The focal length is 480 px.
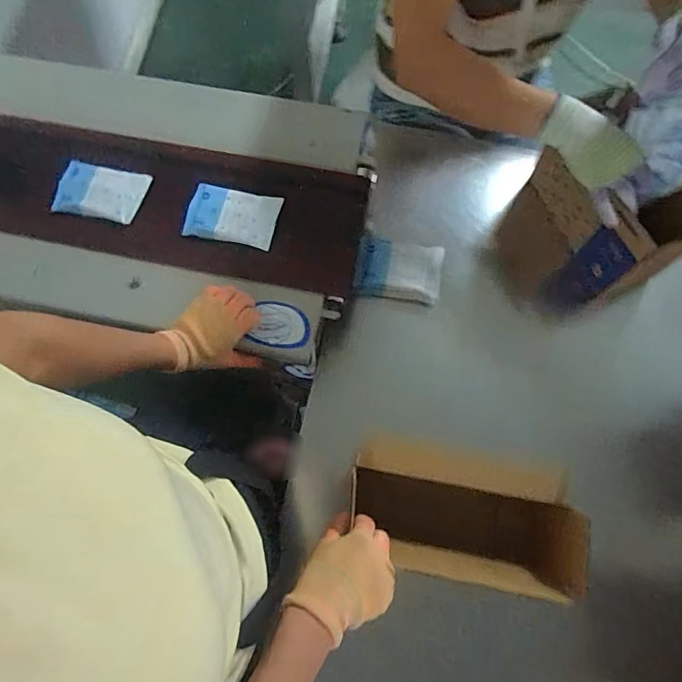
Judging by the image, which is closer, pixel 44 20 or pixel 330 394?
pixel 330 394

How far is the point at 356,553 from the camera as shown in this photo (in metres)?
0.482

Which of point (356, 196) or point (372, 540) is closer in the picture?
point (372, 540)

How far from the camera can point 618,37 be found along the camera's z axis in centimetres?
158.7

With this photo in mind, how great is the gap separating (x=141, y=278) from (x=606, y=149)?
0.642 m

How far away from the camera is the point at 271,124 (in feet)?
2.521

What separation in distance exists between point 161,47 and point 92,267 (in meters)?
1.335

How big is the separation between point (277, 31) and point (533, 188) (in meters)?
0.934

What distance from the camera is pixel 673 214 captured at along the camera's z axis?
0.614 meters

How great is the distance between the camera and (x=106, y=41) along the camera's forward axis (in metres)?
1.677

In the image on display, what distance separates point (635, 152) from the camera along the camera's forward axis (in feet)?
1.926

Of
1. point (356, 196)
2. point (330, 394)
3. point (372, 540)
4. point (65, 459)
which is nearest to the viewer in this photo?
point (65, 459)

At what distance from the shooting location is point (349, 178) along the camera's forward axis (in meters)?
0.738

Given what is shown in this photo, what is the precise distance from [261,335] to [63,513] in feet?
1.477

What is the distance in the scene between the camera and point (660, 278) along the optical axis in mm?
843

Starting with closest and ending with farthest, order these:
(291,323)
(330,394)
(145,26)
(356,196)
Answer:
(291,323)
(356,196)
(330,394)
(145,26)

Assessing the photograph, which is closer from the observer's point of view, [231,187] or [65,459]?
[65,459]

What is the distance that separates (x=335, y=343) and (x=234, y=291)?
204 millimetres

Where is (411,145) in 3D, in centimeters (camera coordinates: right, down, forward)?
(14.1, -39.2, 96.4)

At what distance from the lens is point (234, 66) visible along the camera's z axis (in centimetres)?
152.6

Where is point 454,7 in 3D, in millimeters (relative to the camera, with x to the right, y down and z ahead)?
(175, -513, 738)

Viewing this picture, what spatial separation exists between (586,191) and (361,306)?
0.346 m

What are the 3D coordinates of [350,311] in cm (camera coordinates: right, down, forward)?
(1.6, -4.7, 76.4)
